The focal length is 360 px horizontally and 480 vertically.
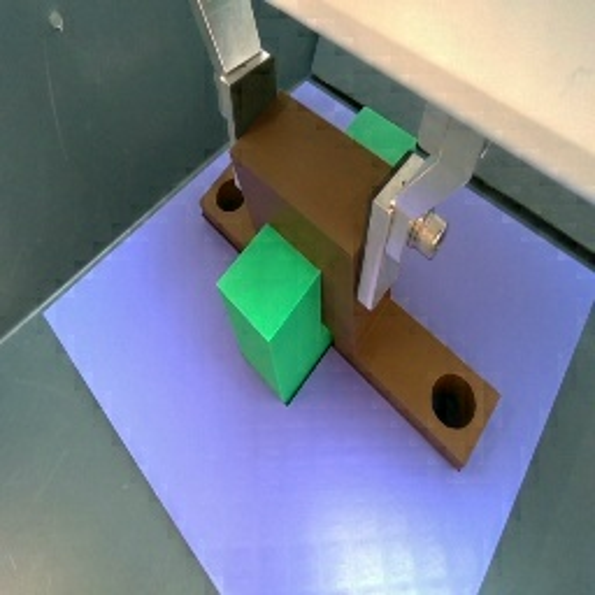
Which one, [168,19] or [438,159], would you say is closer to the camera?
[438,159]

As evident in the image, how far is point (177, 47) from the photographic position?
0.942 ft

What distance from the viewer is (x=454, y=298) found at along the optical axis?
0.673 ft

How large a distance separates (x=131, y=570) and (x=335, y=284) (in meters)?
0.164

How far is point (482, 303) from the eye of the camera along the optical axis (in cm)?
20.4

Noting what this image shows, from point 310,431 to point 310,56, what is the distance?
0.324 meters

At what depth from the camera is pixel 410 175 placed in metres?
0.111

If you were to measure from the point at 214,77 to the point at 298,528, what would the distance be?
0.466ft

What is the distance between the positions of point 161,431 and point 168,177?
195 mm

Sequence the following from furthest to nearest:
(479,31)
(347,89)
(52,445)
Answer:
1. (347,89)
2. (52,445)
3. (479,31)

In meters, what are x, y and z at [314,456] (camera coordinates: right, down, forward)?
(0.011, 0.056, 0.168)

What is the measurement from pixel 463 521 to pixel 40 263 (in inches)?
11.48

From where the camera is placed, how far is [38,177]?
0.804ft

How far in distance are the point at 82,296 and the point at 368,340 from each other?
0.162m

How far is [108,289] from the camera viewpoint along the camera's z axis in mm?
209

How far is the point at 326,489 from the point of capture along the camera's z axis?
16.2 centimetres

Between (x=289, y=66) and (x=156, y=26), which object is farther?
(x=289, y=66)

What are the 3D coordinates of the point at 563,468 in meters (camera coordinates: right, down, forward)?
(0.165, 0.078, 0.217)

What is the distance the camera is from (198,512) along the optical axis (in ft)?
0.517

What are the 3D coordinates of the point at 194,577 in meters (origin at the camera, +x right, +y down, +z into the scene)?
(-0.052, 0.113, 0.193)

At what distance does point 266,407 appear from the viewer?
0.178 m

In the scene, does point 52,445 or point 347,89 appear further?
point 347,89

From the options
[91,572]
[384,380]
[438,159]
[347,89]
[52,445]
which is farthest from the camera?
[347,89]
